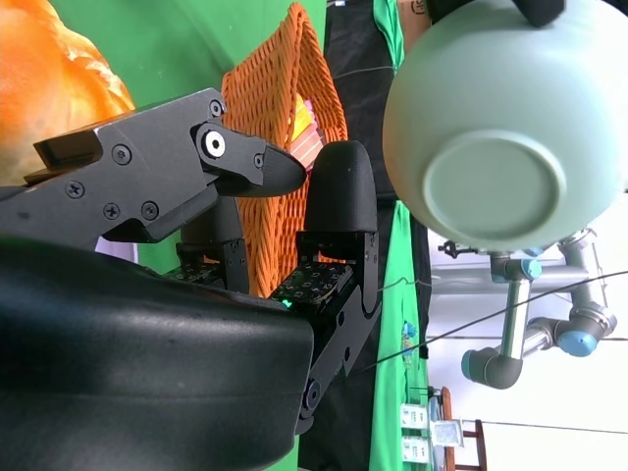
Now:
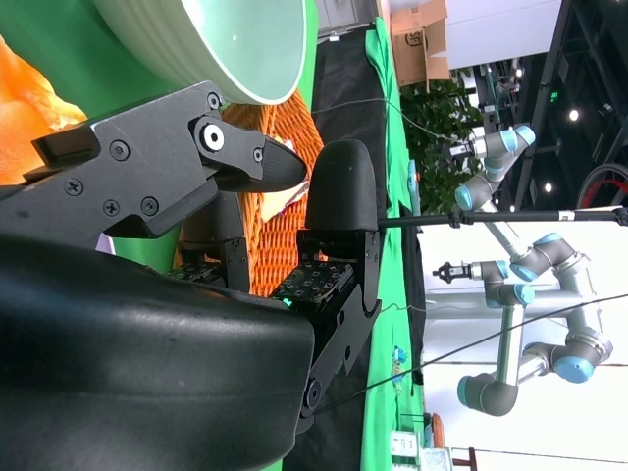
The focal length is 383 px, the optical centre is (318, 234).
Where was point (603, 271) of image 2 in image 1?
[608, 246]
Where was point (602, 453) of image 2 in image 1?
[600, 424]
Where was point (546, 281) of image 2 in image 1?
[551, 256]
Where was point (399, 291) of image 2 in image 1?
[408, 265]
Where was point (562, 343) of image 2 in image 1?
[566, 318]
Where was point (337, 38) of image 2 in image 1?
[343, 3]
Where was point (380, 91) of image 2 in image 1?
[388, 59]
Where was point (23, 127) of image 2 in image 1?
[30, 42]
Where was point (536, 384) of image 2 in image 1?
[537, 358]
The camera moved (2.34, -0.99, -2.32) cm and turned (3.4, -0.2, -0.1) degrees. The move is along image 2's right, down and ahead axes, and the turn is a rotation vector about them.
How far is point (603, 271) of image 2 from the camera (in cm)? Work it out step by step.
Same point in image 1: (608, 246)
Lens distortion: small
Corrected for the turn = (608, 246) rotated by (-3.4, 0.2, 0.1) degrees = (611, 269)
Parallax in x = 611 - 603 = 8 px, too small to triangulate
Depth by eye ~ 196.2 cm
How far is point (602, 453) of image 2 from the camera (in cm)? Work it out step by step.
Same point in image 1: (600, 424)
Lens distortion: small
Corrected for the turn = (600, 424) rotated by (-3.4, 0.2, 0.1) degrees = (611, 454)
Parallax in x = 611 - 602 = 9 px, too small to triangulate
Depth by eye ~ 164.6 cm
